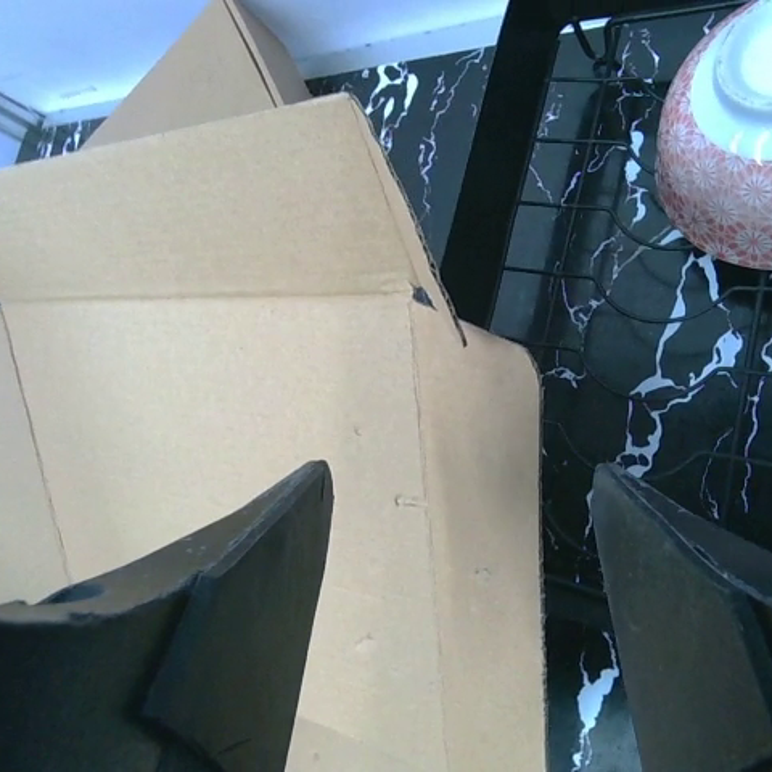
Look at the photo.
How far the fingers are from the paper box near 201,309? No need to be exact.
6 in.

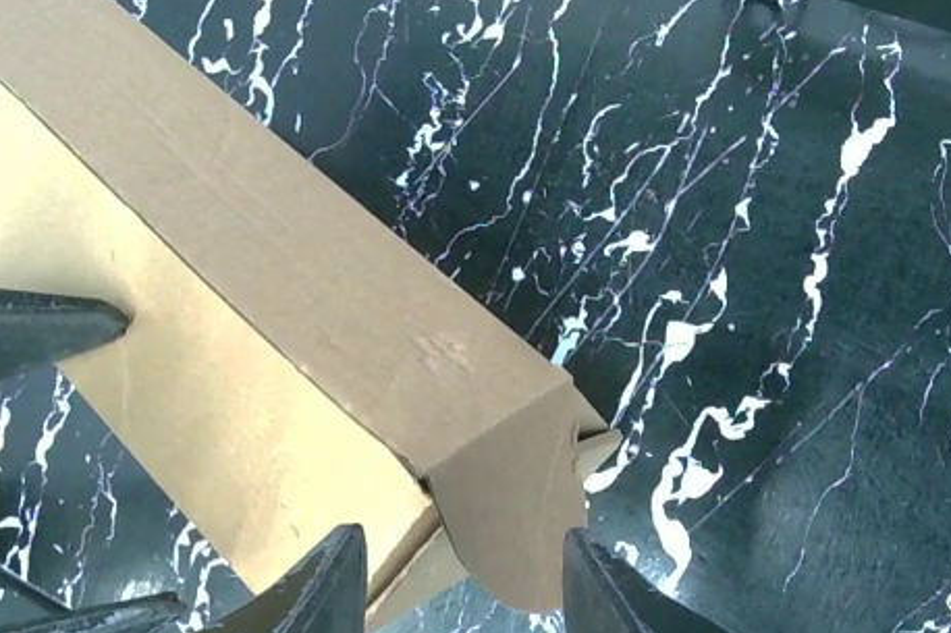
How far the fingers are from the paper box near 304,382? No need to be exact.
3 in.

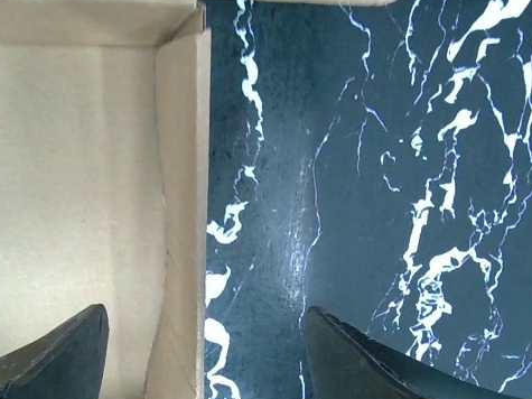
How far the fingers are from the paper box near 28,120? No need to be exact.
4 in.

